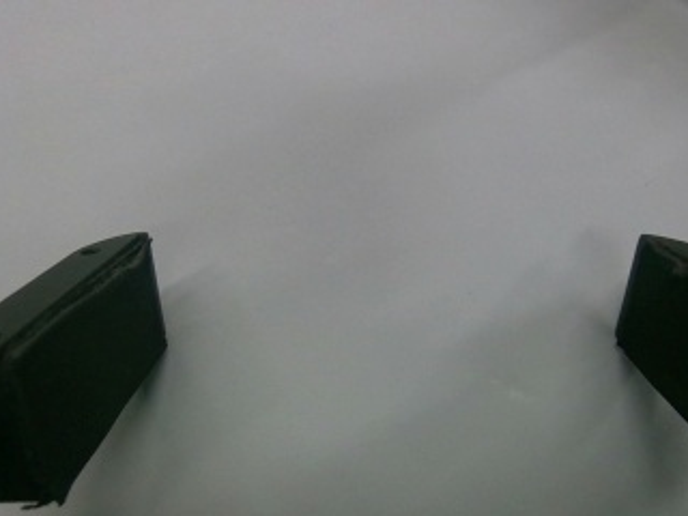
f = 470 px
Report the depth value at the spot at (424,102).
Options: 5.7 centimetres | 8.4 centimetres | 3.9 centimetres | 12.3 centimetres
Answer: 12.3 centimetres
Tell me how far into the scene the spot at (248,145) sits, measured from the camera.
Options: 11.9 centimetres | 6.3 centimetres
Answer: 11.9 centimetres
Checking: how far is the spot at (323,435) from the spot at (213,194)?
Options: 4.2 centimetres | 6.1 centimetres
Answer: 6.1 centimetres
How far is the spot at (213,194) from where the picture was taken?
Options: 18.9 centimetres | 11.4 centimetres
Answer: 11.4 centimetres
